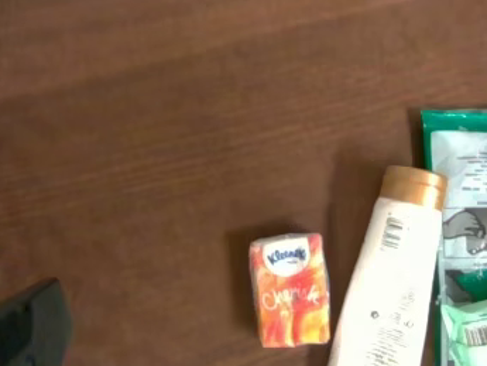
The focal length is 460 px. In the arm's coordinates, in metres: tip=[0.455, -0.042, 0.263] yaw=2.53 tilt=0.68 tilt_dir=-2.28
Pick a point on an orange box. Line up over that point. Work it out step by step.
Orange box: at (288, 270)
Where the gripper would land: (270, 258)
Gap right in the image ≈ 0.014 m
Gap up in the image ≈ -0.009 m
Image right, in the arm's axes = (cos(yaw), sin(yaw)) = (cos(2.53), sin(2.53)) = (-0.819, 0.574)
Image up, in the arm's axes = (-sin(yaw), cos(yaw)) = (-0.574, -0.819)
Move = gap right × image right + gap up × image up = 0.014 × (-0.819, 0.574) + (-0.009) × (-0.574, -0.819) = (-0.006, 0.015) m
Goal = tip + move = (0.455, -0.042) + (-0.006, 0.015) = (0.449, -0.027) m
Length of the move = √((-0.006)² + 0.015²) = 0.016 m
Lined up already (within 0.02 m)? 0.016 < 0.02, so yes
